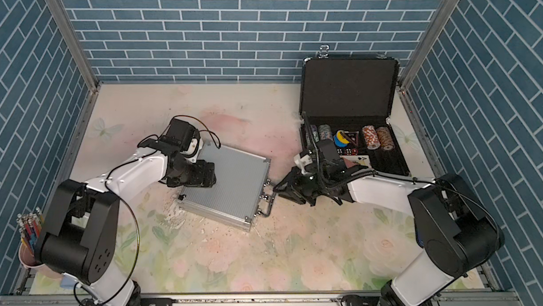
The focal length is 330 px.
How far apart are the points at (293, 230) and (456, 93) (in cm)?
64.2
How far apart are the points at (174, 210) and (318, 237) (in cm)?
39.9
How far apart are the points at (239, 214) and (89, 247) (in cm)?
45.0
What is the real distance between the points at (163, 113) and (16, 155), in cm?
44.0
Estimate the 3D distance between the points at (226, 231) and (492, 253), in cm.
58.2
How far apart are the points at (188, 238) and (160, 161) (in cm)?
33.9
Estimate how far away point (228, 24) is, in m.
1.08
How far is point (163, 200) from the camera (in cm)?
93.9
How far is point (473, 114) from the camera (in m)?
0.92
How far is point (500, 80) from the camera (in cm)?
82.4
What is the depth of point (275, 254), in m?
0.84
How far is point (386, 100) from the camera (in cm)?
106.1
